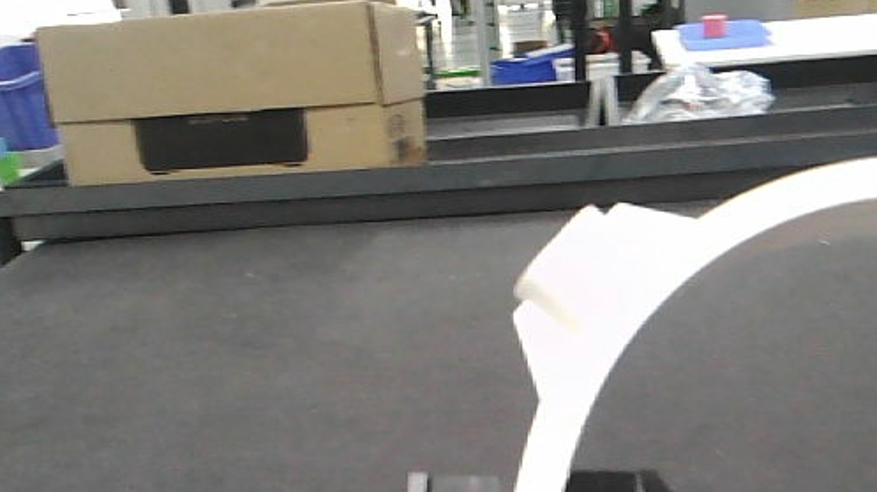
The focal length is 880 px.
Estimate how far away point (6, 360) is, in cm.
89.5
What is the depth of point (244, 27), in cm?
109.6
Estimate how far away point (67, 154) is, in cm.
116.7
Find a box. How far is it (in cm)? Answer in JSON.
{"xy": [233, 83], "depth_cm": 112.6}
